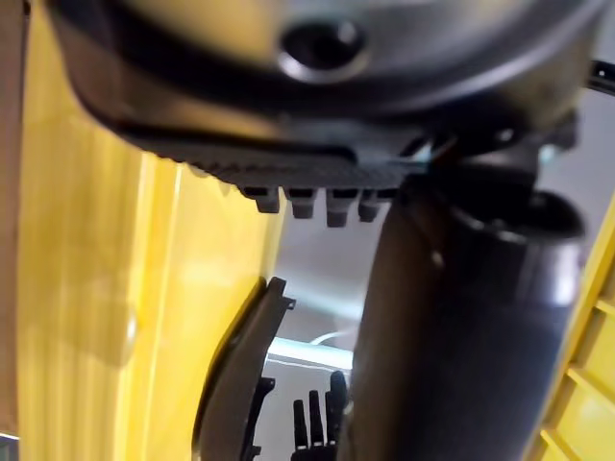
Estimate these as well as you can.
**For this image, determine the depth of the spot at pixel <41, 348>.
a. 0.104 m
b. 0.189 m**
a.

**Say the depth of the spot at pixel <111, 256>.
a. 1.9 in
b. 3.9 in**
b.

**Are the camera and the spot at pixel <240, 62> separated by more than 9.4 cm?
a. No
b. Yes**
a.

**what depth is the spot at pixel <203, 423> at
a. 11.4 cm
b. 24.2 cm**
b.

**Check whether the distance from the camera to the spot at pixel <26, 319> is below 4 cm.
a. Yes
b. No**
b.

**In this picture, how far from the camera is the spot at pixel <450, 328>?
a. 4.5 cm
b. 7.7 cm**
a.

